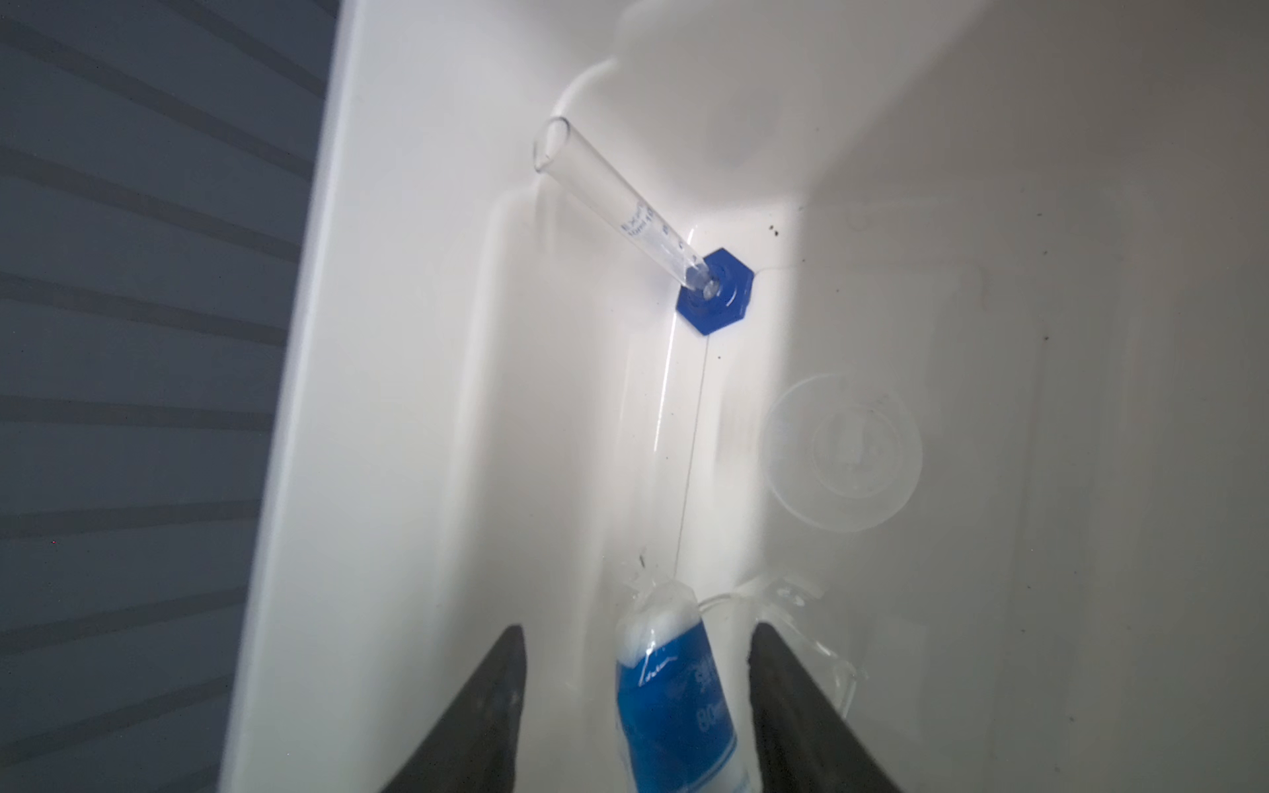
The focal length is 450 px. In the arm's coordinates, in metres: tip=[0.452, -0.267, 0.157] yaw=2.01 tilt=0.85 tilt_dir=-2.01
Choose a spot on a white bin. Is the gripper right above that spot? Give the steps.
White bin: at (1002, 169)
Where the gripper would land: (805, 552)
Error right in the picture ≈ 0.084 m
Error up in the picture ≈ 0.144 m
Picture right, in the arm's axes = (cos(yaw), sin(yaw)) = (cos(2.01), sin(2.01)) = (-0.425, 0.905)
Picture up, in the arm's axes = (-sin(yaw), cos(yaw)) = (-0.905, -0.425)
Move = error right × picture right + error up × picture up = 0.084 × (-0.425, 0.905) + 0.144 × (-0.905, -0.425) = (-0.166, 0.015) m
Target = tip + move = (0.452, -0.267) + (-0.166, 0.015) = (0.286, -0.252) m
Distance to move = √((-0.166)² + 0.015²) = 0.167 m
Lined up (within 0.02 m)? 0.167 ≥ 0.02, so no
